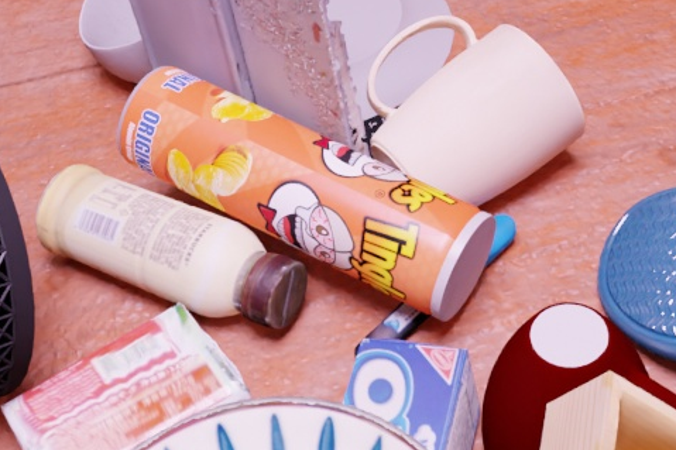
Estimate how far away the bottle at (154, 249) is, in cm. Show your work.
Edges: (43, 192), (303, 303)
Actual size across the line of sight ≈ 16.2 cm
Size in the image = √((303 − 43)² + (303 − 192)²) = 283 px
Focal length ≈ 1290 px
Distance from the camera = focal length × actual size ÷ size in the image = 1290 × 16.2 ÷ 283 = 73.8 cm
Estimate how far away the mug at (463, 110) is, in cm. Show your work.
Edges: (372, 107), (582, 107)
Actual size across the line of sight ≈ 12.2 cm
Size in the image = 582 − 372 = 210 px
Distance from the camera = focal length × actual size ÷ size in the image = 1290 × 12.2 ÷ 210 = 74.9 cm
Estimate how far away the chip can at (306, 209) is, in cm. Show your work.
Edges: (128, 98), (482, 274)
Actual size across the line of sight ≈ 21.9 cm
Size in the image = √((482 − 128)² + (274 − 98)²) = 395 px
Distance from the camera = focal length × actual size ÷ size in the image = 1290 × 21.9 ÷ 395 = 71.5 cm
